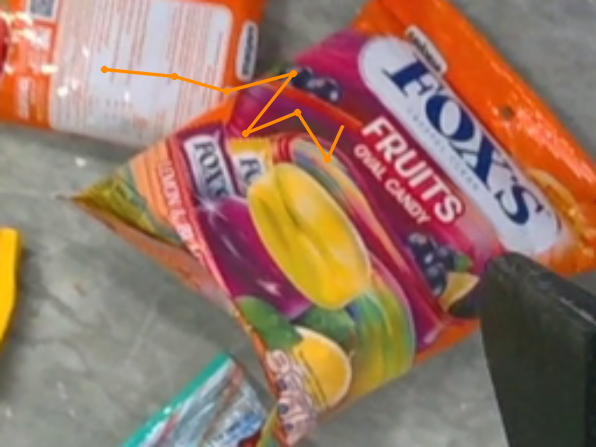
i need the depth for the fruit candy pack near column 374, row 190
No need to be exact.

0.30 metres

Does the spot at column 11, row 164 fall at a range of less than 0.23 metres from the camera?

no

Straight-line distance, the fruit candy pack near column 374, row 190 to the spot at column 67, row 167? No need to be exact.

0.12 metres

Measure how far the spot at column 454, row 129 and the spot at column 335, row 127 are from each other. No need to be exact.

0.05 metres

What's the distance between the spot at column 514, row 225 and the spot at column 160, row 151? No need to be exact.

0.13 metres

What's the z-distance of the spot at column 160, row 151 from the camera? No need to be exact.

0.29 metres

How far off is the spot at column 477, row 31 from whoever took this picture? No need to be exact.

0.33 metres

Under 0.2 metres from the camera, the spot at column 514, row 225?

no

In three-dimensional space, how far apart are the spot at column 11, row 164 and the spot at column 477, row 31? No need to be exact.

0.19 metres

